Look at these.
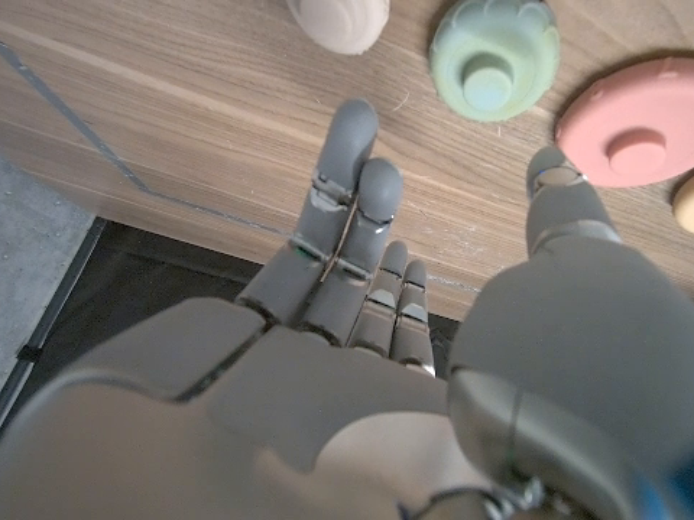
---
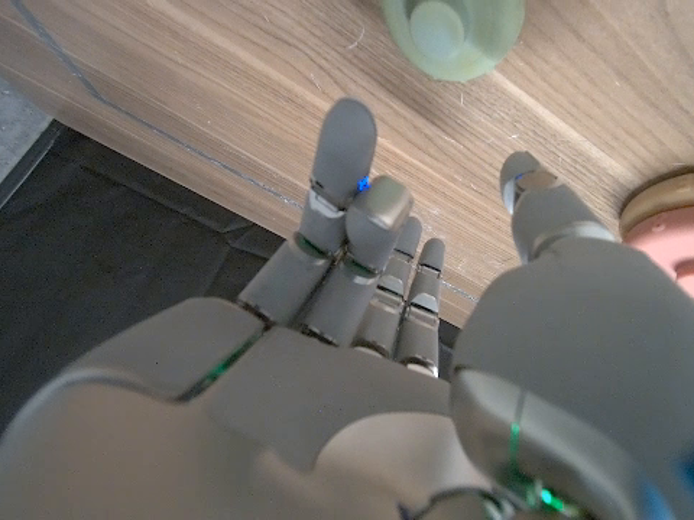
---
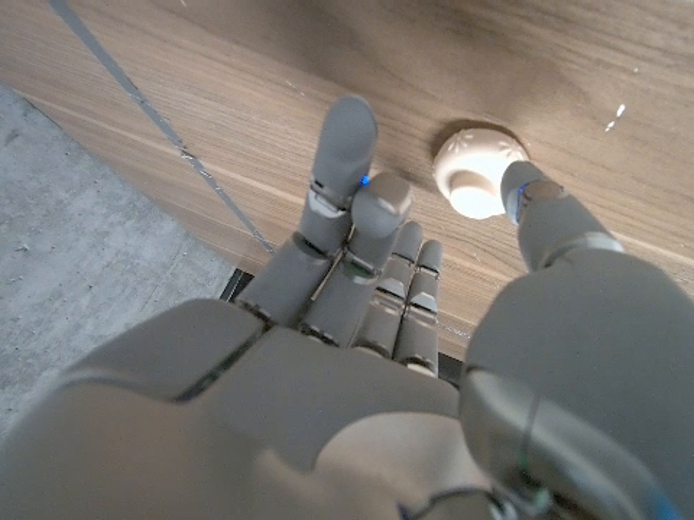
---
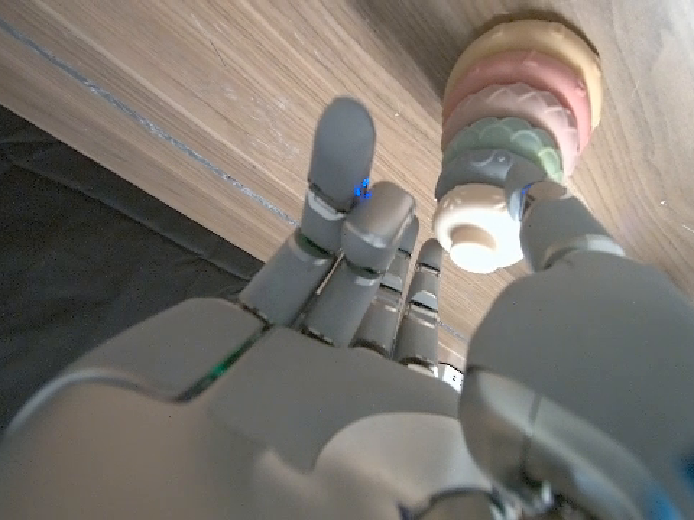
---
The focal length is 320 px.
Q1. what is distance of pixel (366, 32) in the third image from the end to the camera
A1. around 0.185 m

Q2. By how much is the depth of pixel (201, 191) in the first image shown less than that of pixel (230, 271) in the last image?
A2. 0.225 m

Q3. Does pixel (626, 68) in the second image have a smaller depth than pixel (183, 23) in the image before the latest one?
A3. yes

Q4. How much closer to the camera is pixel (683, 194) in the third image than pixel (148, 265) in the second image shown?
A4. 0.577 m

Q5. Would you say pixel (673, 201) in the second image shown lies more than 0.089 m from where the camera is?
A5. yes

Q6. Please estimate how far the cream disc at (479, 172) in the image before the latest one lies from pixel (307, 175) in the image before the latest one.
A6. around 0.156 m

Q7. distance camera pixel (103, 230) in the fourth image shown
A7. around 0.610 m

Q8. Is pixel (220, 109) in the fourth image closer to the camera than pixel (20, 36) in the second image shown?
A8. yes

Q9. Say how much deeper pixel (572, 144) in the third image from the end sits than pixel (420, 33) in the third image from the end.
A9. around 0.037 m

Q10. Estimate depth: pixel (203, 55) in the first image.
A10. around 0.241 m

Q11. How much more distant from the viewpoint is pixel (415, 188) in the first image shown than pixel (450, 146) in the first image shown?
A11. around 0.067 m

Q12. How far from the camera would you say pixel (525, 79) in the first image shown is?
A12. around 0.151 m

